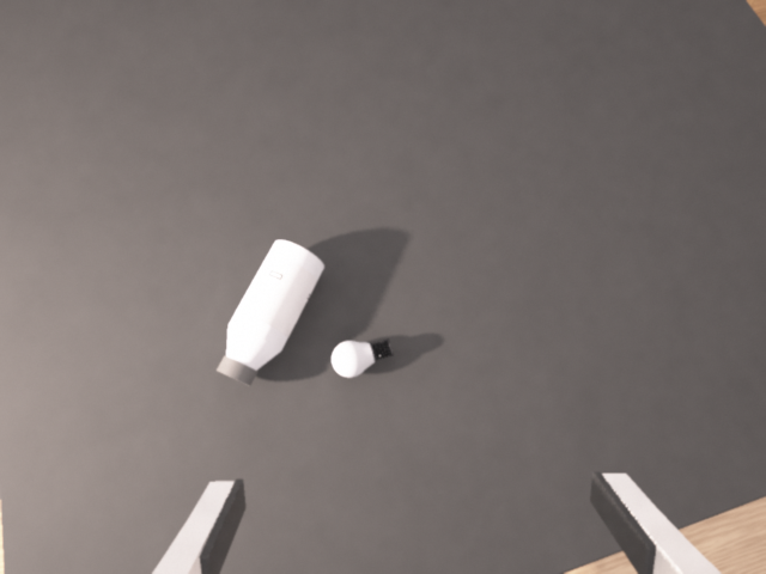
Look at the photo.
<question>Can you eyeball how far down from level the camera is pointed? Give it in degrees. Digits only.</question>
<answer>71</answer>
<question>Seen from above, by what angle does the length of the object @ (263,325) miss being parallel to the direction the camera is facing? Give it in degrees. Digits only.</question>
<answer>21</answer>
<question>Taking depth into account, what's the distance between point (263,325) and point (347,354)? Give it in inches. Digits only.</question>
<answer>2.8</answer>
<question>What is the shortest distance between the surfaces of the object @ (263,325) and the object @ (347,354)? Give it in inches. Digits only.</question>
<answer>1.6</answer>
